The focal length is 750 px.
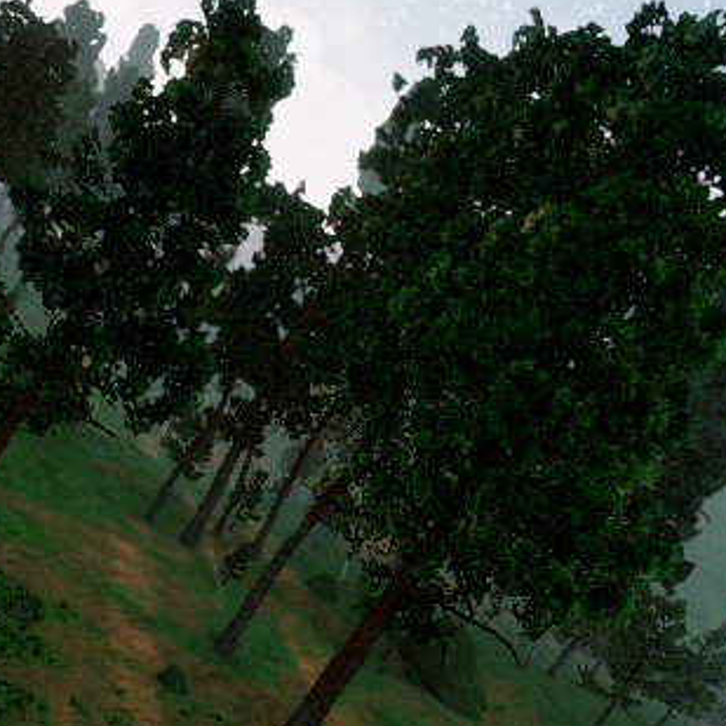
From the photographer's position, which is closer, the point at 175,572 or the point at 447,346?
the point at 447,346

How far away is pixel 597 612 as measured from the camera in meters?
21.8

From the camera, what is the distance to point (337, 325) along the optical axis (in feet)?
126

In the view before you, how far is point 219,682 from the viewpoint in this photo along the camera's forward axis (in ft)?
123

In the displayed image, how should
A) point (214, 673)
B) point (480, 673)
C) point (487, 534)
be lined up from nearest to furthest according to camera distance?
1. point (487, 534)
2. point (214, 673)
3. point (480, 673)

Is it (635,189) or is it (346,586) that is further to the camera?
(346,586)

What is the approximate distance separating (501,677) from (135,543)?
35418 mm

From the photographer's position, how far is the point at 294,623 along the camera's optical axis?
5513 centimetres

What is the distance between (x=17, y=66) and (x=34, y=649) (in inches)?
1908

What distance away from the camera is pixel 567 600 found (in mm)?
20902

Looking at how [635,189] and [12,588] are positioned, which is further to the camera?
[12,588]

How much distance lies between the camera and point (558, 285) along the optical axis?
22.6 meters

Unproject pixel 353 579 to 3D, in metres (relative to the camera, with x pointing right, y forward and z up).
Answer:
(-1.06, 68.58, -20.48)

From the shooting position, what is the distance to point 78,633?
33.1 metres

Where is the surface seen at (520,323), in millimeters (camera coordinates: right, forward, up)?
(4080, 21319, 886)

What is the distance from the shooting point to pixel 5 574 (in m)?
33.4

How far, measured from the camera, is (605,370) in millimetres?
21758

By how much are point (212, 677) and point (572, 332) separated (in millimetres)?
26951

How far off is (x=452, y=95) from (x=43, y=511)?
130 feet

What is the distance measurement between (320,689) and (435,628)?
15.8ft

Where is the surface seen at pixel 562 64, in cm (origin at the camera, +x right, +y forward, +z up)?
(865, 3795, 1304)

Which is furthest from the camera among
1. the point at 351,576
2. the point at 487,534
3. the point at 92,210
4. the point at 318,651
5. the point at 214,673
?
the point at 351,576

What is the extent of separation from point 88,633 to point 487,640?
45757mm
